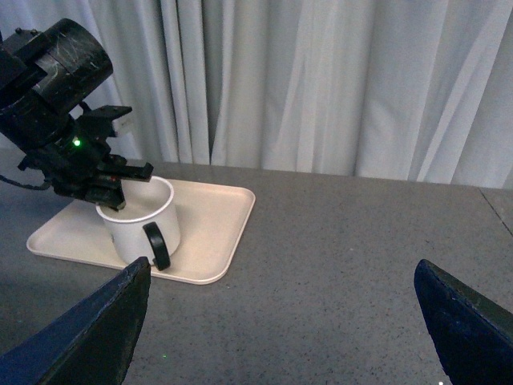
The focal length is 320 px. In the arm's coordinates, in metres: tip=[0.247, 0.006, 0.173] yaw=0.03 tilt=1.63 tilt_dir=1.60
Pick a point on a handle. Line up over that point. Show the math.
Handle: at (152, 230)
Going straight down, the gripper lands: below the picture
Error right in the picture ~ -0.133 m
Error up in the picture ~ 0.237 m
Picture right, in the arm's axes = (cos(yaw), sin(yaw)) = (cos(0.03), sin(0.03)) = (1.000, 0.030)
Picture up, in the arm's axes = (-sin(yaw), cos(yaw)) = (-0.030, 1.000)
Move = error right * picture right + error up * picture up = -0.133 * (1.000, 0.030) + 0.237 * (-0.030, 1.000) = (-0.140, 0.233) m
Target = tip + move = (0.247, 0.006) + (-0.140, 0.233) = (0.107, 0.239) m
Distance to move = sqrt((-0.140)**2 + 0.233**2) = 0.272 m
Lined up before moving (within 0.02 m)? 0.272 >= 0.02, so no
